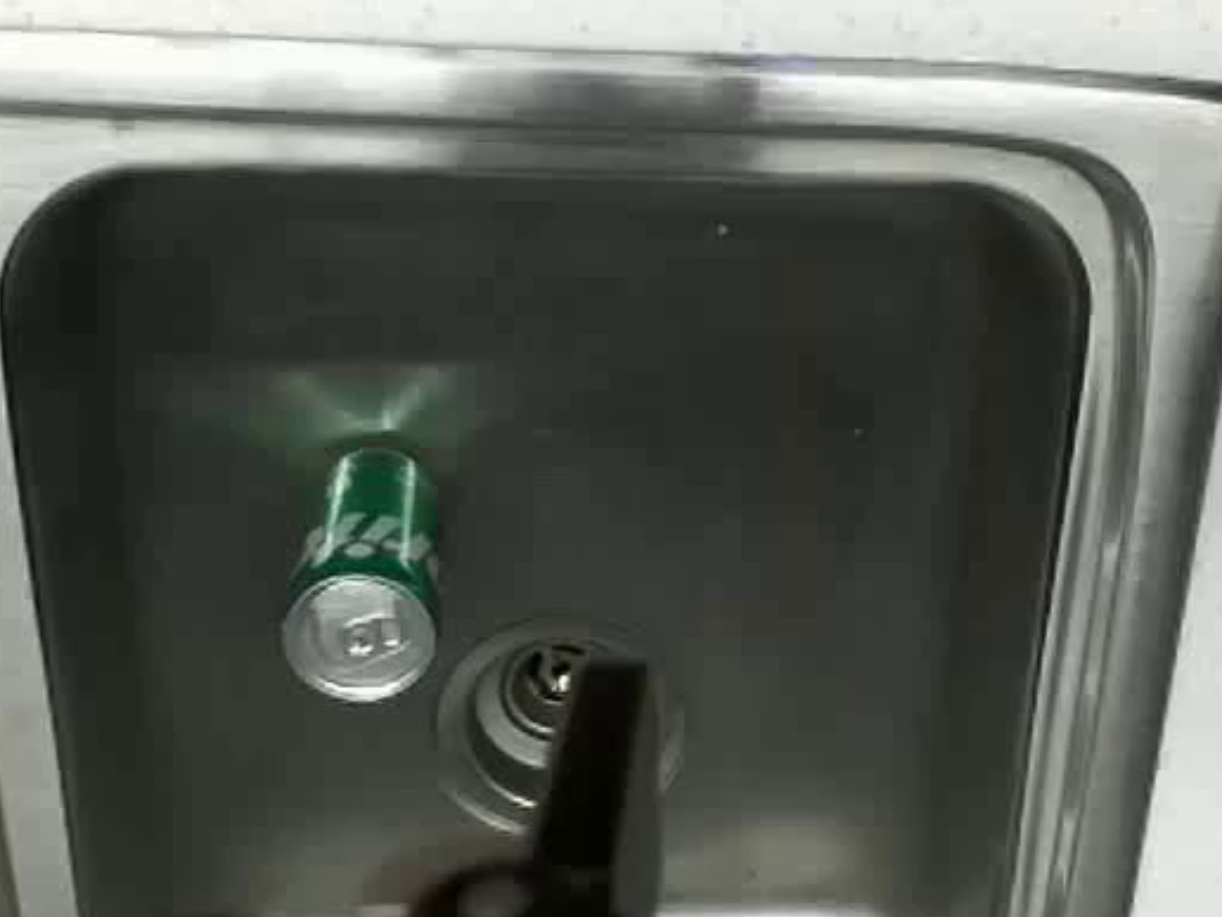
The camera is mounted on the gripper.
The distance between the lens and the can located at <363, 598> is 644 mm.
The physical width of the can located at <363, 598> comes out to 54 mm.
